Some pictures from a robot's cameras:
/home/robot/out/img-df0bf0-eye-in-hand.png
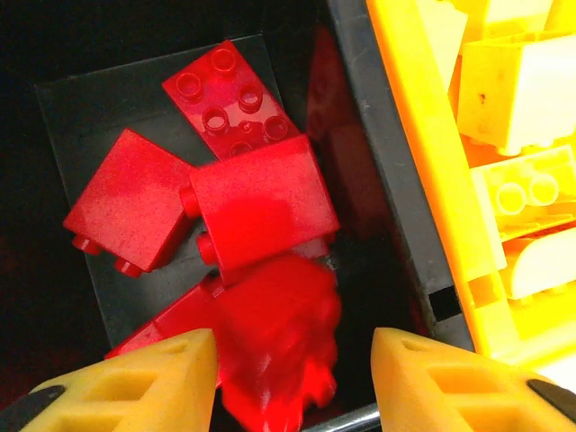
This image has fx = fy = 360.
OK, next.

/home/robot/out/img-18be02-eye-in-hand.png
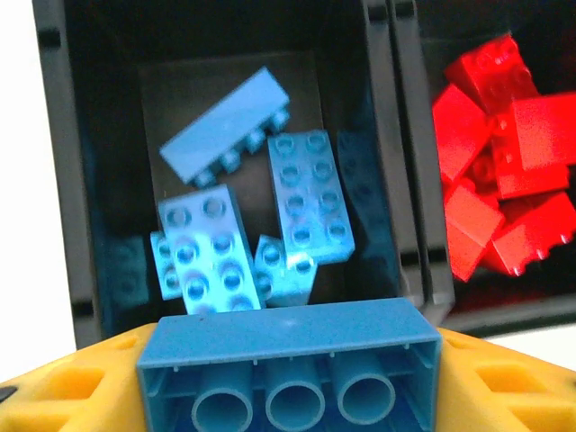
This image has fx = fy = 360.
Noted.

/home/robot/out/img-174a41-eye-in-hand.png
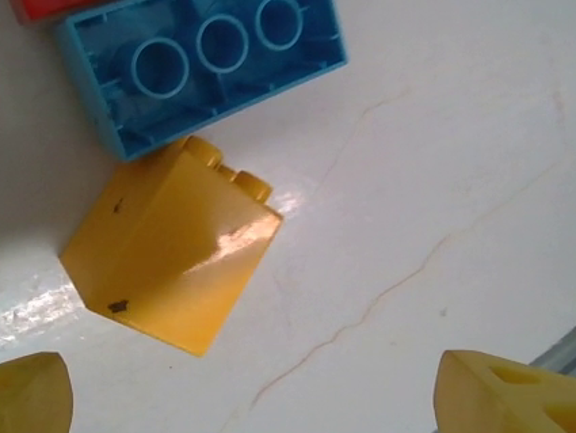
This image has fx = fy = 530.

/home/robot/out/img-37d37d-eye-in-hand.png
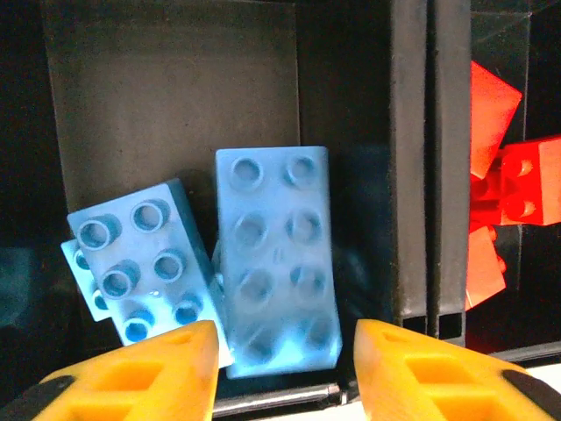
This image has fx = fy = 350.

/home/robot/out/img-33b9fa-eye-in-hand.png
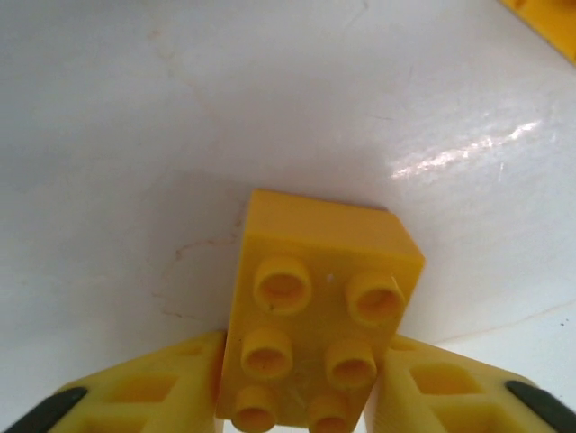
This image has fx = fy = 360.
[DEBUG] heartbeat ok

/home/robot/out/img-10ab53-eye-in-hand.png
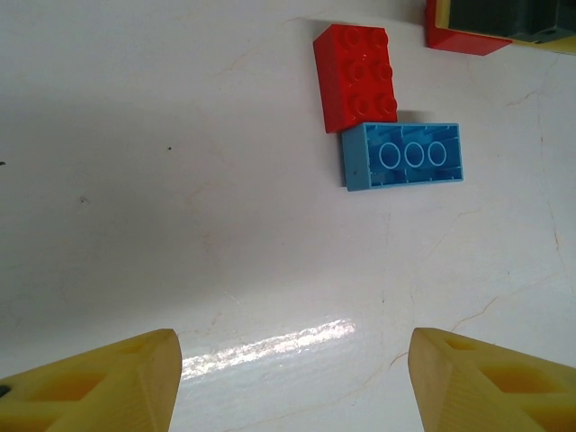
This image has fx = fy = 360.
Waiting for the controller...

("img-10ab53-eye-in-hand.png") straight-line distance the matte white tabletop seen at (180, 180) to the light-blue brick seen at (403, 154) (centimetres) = 11
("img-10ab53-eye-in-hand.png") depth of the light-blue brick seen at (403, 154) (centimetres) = 18
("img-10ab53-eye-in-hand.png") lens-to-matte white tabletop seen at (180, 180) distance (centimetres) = 15
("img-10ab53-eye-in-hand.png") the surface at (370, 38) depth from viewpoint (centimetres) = 17
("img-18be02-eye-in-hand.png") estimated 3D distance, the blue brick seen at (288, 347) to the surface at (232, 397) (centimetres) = 2
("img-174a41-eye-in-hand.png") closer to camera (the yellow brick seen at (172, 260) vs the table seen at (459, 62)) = yellow brick
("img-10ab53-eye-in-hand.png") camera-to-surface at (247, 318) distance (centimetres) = 16
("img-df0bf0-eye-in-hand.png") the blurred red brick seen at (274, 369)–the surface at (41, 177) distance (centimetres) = 11
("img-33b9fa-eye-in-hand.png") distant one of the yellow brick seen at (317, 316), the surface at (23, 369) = surface at (23, 369)
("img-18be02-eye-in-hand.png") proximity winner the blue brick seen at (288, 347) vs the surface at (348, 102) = blue brick seen at (288, 347)
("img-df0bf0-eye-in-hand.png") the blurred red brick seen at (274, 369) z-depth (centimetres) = 10
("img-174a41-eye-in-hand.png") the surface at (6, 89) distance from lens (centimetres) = 11
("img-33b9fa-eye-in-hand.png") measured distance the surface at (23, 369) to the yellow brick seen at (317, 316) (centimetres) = 8
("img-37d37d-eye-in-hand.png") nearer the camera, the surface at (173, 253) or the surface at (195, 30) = surface at (173, 253)
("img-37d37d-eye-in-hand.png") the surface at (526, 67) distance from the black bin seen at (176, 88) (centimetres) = 17
